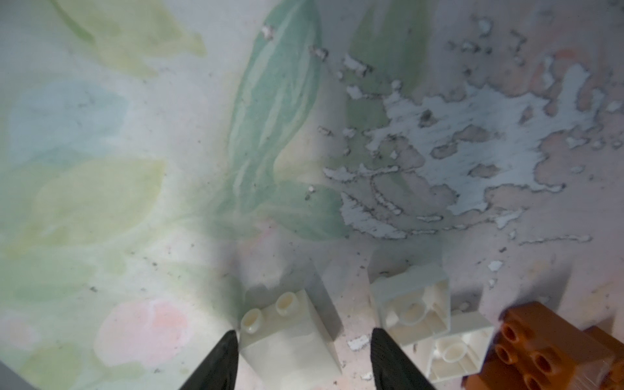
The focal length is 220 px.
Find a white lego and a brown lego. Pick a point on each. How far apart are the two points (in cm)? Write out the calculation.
White lego: pixel (408, 324), depth ≈ 9.9 cm
Brown lego: pixel (557, 358), depth ≈ 10.1 cm
Gap in the image plane ≈ 7.2 cm
Depth gap = 10.1 - 9.9 = 0.2 cm
Distance = √(gap in the image plane² + depth gap²) = √(7.2² + 0.2²) = 7.2 cm
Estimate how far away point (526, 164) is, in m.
0.090
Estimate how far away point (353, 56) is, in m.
0.067
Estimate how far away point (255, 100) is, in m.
0.068
